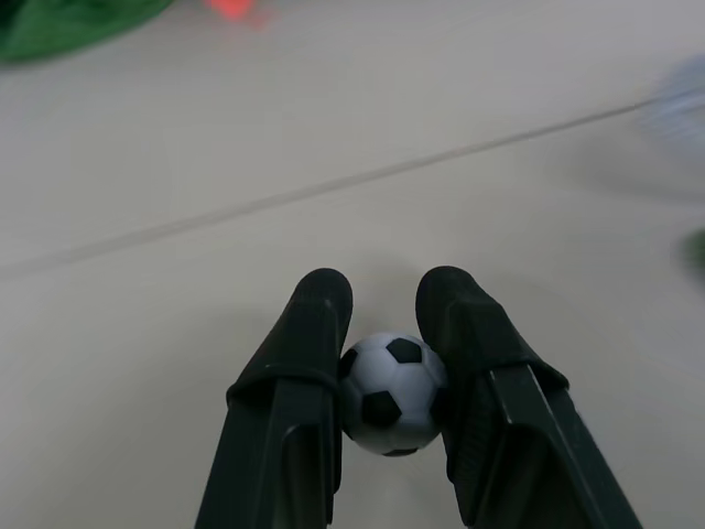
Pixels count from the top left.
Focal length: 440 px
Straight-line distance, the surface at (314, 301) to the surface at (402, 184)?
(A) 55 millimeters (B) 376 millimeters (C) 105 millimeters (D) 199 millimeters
(C) 105 millimeters
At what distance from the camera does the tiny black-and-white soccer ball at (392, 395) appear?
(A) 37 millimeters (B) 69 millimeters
(B) 69 millimeters
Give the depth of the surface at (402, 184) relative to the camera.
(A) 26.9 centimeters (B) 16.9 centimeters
(B) 16.9 centimeters
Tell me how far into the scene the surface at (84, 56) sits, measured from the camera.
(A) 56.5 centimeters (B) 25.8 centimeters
(B) 25.8 centimeters
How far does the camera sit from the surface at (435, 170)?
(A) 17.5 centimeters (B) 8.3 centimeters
(A) 17.5 centimeters
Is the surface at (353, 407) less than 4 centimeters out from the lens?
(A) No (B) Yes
(A) No
